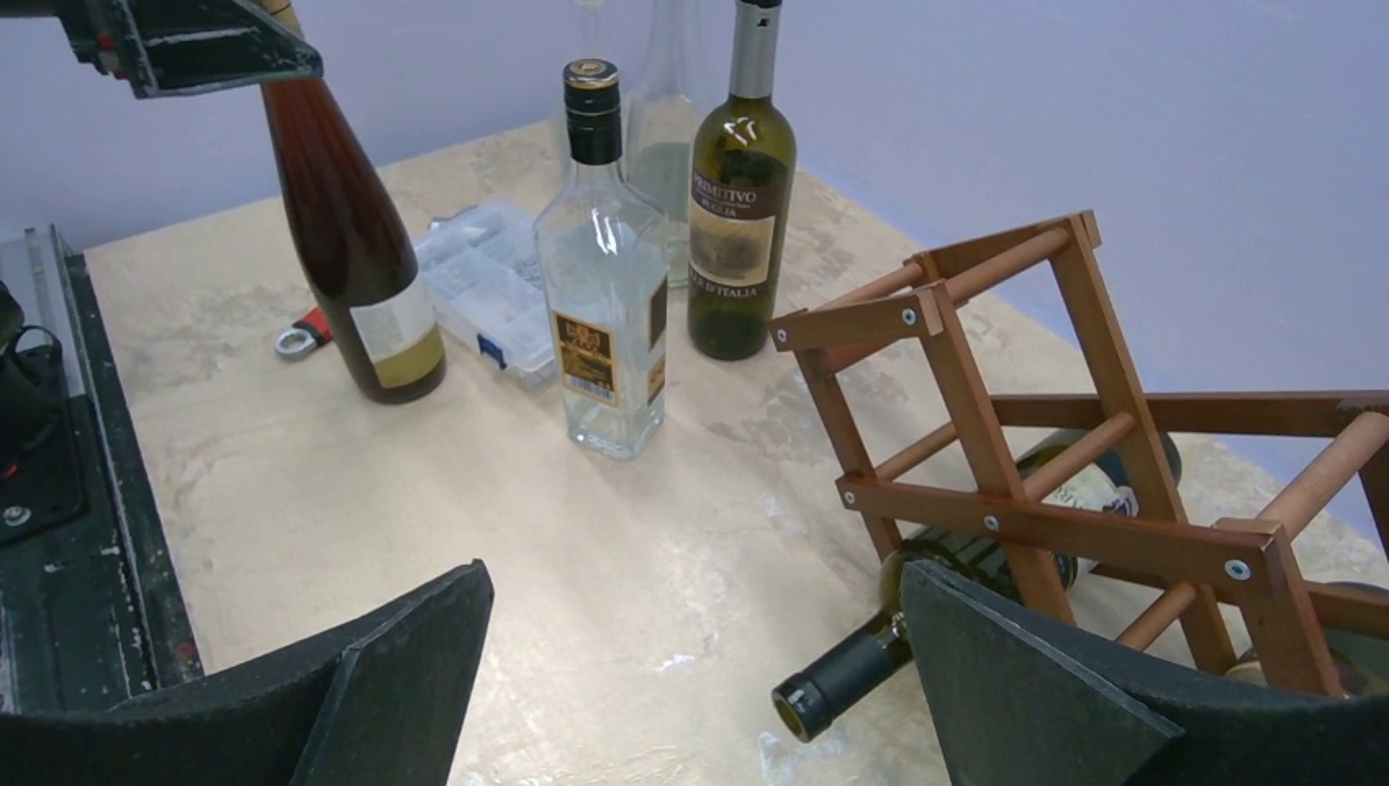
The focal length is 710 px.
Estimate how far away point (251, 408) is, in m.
0.562
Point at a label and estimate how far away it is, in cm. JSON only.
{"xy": [397, 328], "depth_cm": 51.8}
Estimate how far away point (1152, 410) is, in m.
0.374
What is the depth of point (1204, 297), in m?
0.560
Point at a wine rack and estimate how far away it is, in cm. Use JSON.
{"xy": [1227, 564], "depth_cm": 24.2}
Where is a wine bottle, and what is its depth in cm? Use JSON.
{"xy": [354, 246], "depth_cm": 46.4}
